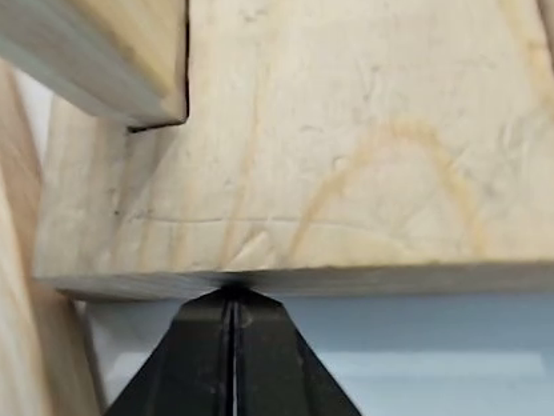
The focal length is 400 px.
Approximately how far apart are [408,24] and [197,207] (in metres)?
0.053

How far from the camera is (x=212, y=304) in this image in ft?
0.256

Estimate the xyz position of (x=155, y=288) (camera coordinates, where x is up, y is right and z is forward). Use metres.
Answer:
(-0.019, -0.029, 0.092)

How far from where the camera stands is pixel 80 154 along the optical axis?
0.094 meters

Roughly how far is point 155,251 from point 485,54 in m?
0.071

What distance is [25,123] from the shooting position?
125 millimetres

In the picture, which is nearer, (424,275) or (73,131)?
(424,275)

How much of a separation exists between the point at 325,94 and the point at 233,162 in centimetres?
2.2

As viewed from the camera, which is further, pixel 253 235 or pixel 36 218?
pixel 36 218

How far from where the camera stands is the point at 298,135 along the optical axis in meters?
0.083

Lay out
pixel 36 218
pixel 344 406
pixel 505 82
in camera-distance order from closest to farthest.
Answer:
1. pixel 344 406
2. pixel 505 82
3. pixel 36 218

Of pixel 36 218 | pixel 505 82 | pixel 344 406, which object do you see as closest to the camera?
pixel 344 406

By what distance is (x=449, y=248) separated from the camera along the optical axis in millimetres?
71

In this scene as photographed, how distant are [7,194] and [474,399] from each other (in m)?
0.124

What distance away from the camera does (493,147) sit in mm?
76

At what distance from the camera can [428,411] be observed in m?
0.085

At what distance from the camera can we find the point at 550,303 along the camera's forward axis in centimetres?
9.5

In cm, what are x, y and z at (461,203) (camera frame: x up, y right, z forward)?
(0.0, 3.1, 7.3)

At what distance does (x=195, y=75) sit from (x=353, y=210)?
46 millimetres

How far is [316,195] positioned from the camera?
0.078m

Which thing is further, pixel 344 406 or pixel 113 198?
pixel 113 198

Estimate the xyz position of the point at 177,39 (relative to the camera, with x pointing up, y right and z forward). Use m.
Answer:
(0.035, -0.021, 0.090)
